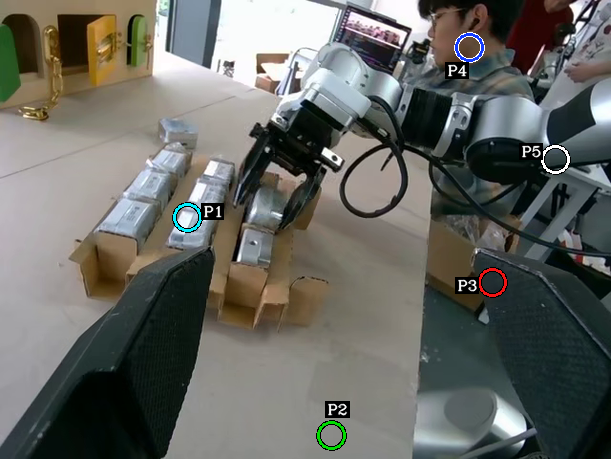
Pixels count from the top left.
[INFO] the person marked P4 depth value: 91.8 cm
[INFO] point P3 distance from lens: 8.8 cm
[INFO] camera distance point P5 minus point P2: 13.8 cm
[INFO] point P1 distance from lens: 26.6 cm
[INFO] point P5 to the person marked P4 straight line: 71.1 cm
